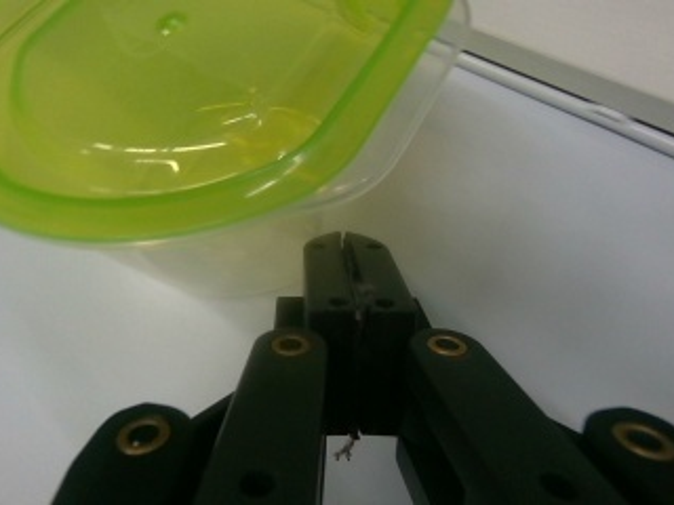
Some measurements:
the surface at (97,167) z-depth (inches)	6
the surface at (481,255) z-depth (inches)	5
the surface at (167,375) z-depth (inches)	5
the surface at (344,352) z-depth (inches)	3
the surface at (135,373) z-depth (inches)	5
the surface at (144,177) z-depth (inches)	6
